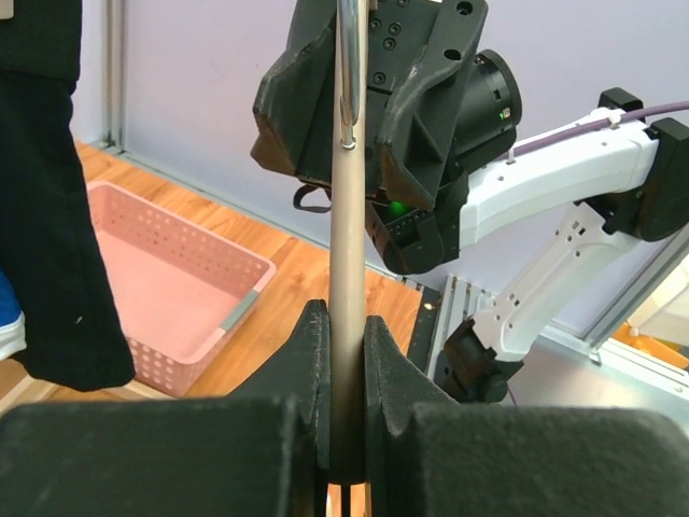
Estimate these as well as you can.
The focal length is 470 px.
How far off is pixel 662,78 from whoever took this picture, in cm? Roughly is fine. Around 63 cm.
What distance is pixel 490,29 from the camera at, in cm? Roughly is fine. Around 66 cm.
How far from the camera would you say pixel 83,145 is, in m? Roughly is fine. Around 0.87 m.
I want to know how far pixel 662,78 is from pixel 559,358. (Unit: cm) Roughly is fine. Around 47 cm.
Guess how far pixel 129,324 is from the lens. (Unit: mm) Around 599 mm.
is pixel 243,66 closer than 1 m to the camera Yep.
